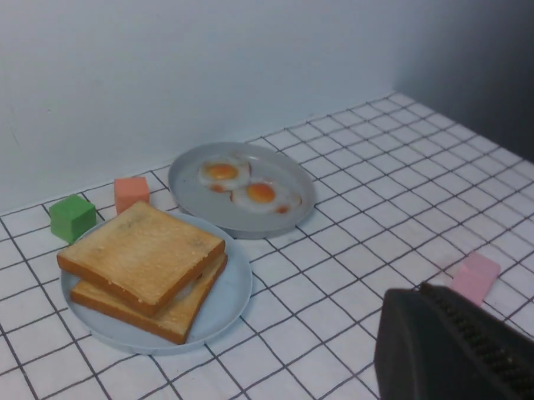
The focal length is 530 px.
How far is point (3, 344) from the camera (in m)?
0.465
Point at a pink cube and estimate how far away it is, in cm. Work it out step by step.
Pixel: (130, 187)
Edge pixels: (115, 196), (149, 193)
Span in the image = √((149 − 115)² + (196 − 193)²) = 34 px
Real span ≈ 3.8 cm
Depth = focal length × real span ÷ span in the image = 530 × 3.8 ÷ 34 = 59.2 cm
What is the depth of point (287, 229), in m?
0.615
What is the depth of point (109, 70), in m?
0.594
